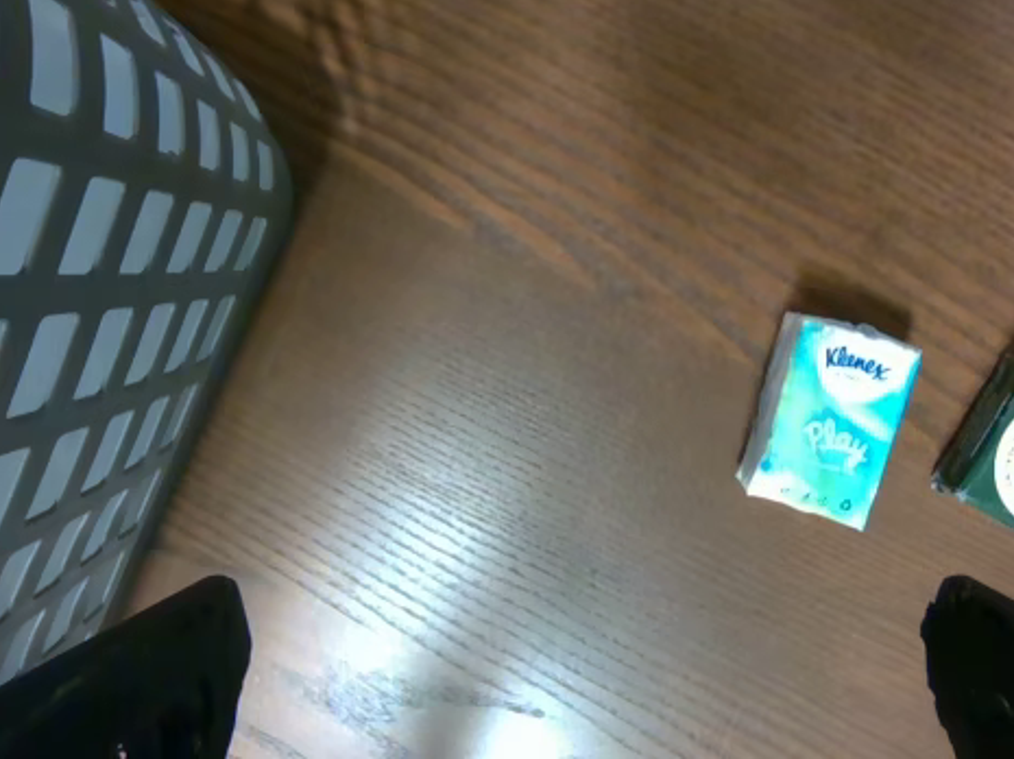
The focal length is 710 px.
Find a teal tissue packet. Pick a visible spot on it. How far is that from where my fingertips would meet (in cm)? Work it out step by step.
Where the fingertips would meet: at (572, 619), depth ≈ 9.5 cm
Teal tissue packet: at (842, 369), depth ≈ 27.4 cm
Ahead = object depth - fingertip depth = 27.4 - 9.5 = 17.9 cm
Right of the fingertips ≈ 10.3 cm
Down from the fingertips ≈ -3.3 cm
Straight-line distance = √(ahead² + right² + down²) = √(17.9² + 10.3² + (-3.3)²) = 20.9 cm
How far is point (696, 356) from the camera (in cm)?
30.6
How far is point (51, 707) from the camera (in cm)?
6.7
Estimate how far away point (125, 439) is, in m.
0.229
